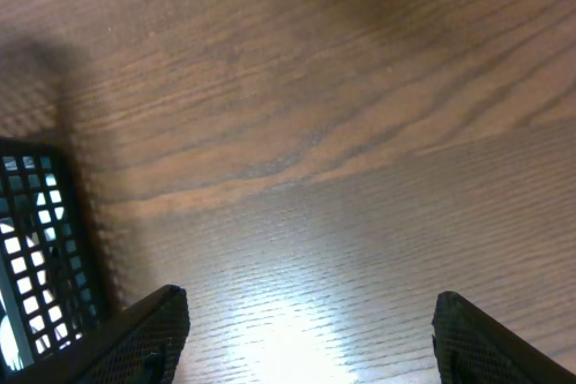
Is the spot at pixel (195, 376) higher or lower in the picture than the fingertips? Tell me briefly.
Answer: The spot at pixel (195, 376) is lower in the picture.
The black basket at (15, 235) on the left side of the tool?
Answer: Yes
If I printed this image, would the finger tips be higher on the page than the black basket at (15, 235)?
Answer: No.
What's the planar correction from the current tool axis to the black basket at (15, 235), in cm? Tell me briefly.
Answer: Move 17.2 centimeters to the left and 4.8 centimeters down.
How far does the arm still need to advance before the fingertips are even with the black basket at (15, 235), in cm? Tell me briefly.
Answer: That'd be 11.1 centimeters.
